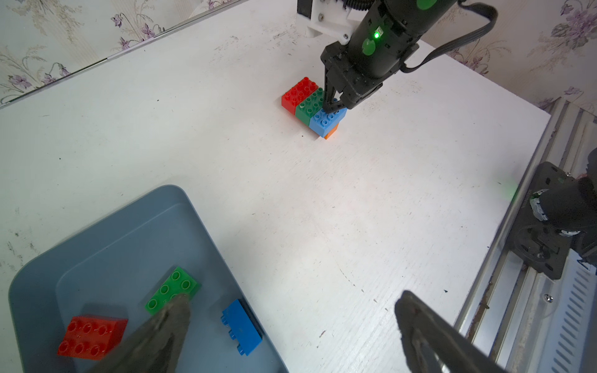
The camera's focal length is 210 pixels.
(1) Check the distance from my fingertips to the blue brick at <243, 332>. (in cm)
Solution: About 16.2 cm.
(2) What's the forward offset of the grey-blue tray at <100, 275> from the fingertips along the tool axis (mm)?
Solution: About 121 mm.
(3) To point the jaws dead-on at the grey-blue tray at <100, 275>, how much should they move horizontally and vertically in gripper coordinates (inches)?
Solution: 9.5 in to the left, then 4.9 in down.
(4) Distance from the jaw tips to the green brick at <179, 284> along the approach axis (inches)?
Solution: About 4.1 in.
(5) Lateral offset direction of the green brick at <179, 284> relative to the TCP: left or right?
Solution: Left.
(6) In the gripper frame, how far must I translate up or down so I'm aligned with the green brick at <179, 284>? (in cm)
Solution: 11.7 cm down.
